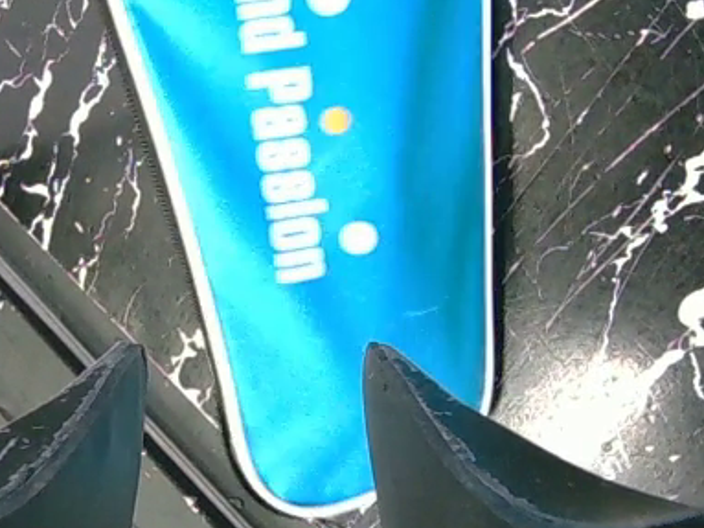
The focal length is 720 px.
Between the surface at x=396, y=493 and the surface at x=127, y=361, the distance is 5.3 cm.
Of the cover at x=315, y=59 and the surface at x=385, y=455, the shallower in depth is the surface at x=385, y=455.
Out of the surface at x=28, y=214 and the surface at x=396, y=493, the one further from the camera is the surface at x=28, y=214.
